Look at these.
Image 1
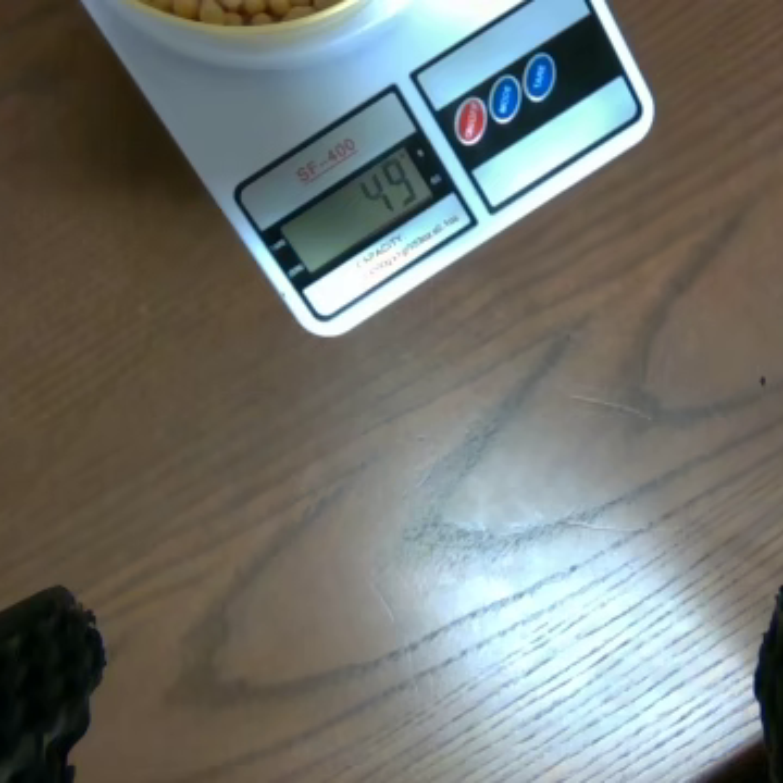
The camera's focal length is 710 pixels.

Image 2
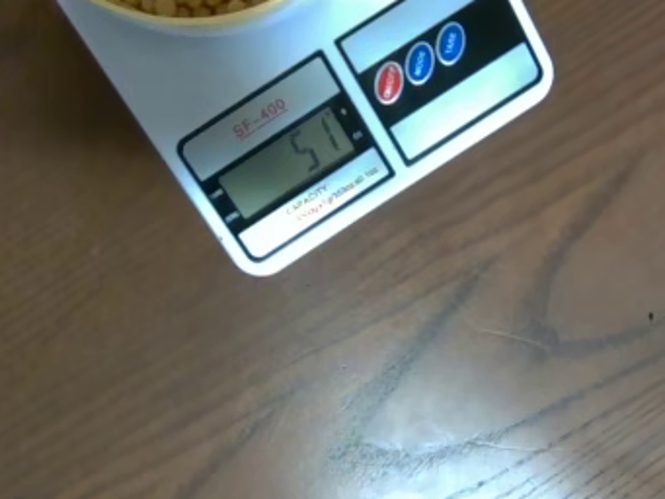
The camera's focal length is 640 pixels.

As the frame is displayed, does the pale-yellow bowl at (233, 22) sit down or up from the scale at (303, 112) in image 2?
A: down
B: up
B

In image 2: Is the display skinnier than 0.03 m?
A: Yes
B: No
A

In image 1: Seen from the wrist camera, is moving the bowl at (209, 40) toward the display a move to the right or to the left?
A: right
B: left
A

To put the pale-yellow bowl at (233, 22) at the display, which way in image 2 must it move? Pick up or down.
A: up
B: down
B

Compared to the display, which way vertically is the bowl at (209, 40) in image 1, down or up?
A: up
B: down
A

